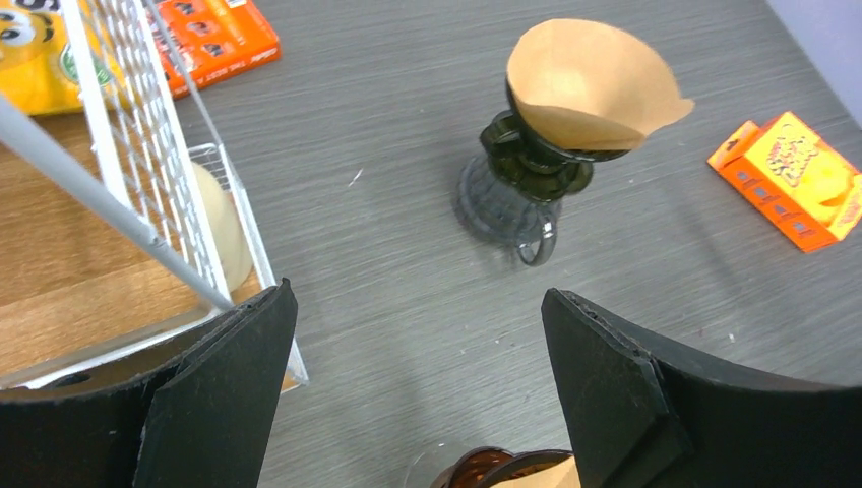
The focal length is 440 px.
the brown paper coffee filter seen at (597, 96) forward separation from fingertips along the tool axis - 213mm
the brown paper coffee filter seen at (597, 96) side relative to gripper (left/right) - right
